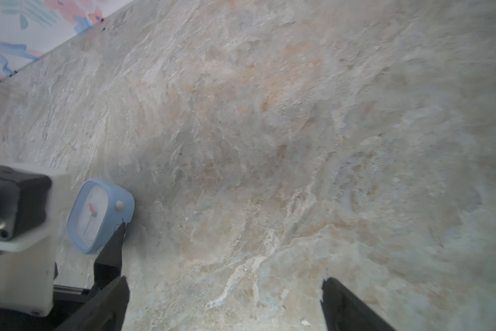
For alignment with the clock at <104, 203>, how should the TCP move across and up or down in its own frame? 0.173 metres left; 0.066 metres down
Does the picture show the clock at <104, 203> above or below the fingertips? above
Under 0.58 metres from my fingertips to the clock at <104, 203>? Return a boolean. true
